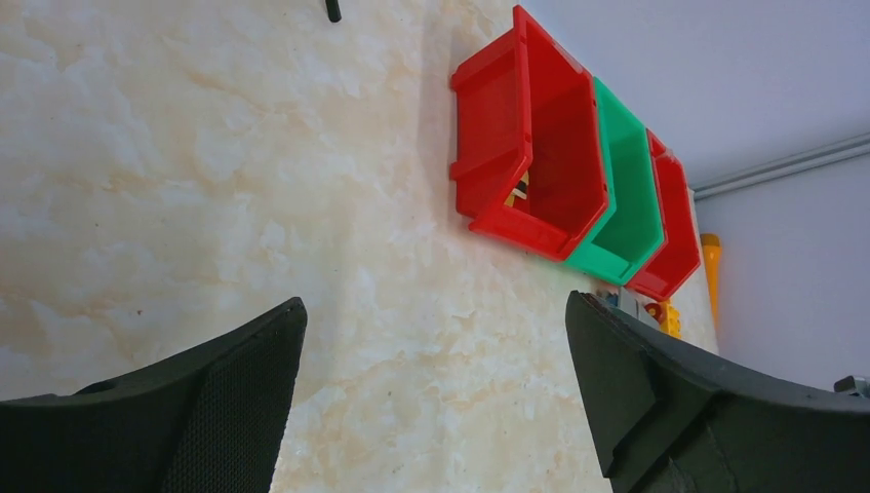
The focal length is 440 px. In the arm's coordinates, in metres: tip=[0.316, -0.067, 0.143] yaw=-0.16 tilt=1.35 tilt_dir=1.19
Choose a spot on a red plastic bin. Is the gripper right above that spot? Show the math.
Red plastic bin: at (523, 87)
Where the gripper would land: (275, 349)
Error right in the image ≈ 0.122 m
Error up in the image ≈ 0.194 m
Image right, in the arm's axes = (cos(yaw), sin(yaw)) = (cos(-0.16), sin(-0.16)) = (0.987, -0.159)
Image up, in the arm's axes = (-sin(yaw), cos(yaw)) = (0.159, 0.987)
Move = error right · image right + error up · image up = 0.122 · (0.987, -0.159) + 0.194 · (0.159, 0.987) = (0.151, 0.172) m
New position = tip + move = (0.316, -0.067) + (0.151, 0.172) = (0.467, 0.105) m
Distance to move = √(0.151² + 0.172²) = 0.229 m
Lined up (within 0.02 m)? 0.229 ≥ 0.02, so no
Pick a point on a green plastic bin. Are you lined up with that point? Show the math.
Green plastic bin: at (624, 240)
Where the gripper would land: (275, 349)
Error right in the image ≈ 0.351 m
Error up in the image ≈ 0.151 m
Image right, in the arm's axes = (cos(yaw), sin(yaw)) = (cos(-0.16), sin(-0.16)) = (0.987, -0.159)
Image up, in the arm's axes = (-sin(yaw), cos(yaw)) = (0.159, 0.987)
Move = error right · image right + error up · image up = 0.351 · (0.987, -0.159) + 0.151 · (0.159, 0.987) = (0.370, 0.093) m
New position = tip + move = (0.316, -0.067) + (0.370, 0.093) = (0.686, 0.026) m
Distance to move = √(0.370² + 0.093²) = 0.382 m
Lined up (within 0.02 m)? 0.382 ≥ 0.02, so no
